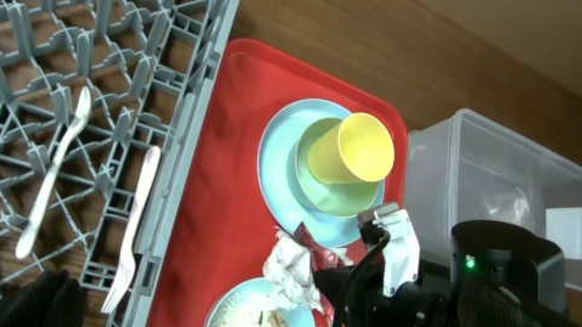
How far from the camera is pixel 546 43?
2.409 feet

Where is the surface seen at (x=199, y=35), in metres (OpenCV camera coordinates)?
(-0.107, -0.148, 0.448)

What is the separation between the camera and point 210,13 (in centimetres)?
45.9

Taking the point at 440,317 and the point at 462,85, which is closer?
the point at 440,317

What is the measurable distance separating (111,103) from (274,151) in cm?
18.7

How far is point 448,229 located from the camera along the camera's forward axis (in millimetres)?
463

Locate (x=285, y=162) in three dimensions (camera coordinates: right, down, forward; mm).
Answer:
(-7, -2, 476)

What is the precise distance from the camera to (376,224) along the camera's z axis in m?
0.36

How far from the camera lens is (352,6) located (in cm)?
59.6

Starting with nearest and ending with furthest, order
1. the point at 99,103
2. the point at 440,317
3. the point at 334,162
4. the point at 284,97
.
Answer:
the point at 440,317 < the point at 99,103 < the point at 334,162 < the point at 284,97

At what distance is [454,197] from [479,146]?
166 mm

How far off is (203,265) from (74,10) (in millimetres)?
301

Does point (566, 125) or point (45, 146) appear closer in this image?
point (45, 146)

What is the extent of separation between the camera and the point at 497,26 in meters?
0.71

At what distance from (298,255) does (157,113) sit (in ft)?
0.70

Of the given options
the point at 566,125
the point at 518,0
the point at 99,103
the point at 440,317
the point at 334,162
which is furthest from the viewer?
the point at 566,125

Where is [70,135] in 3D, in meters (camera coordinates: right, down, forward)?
(-0.203, -0.026, 0.351)

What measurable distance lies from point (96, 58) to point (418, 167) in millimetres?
418

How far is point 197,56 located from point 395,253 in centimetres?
29.1

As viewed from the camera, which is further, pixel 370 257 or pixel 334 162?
pixel 334 162

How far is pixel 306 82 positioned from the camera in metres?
0.52

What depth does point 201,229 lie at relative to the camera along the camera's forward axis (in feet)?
1.37

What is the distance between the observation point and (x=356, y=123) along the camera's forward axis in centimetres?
43.1
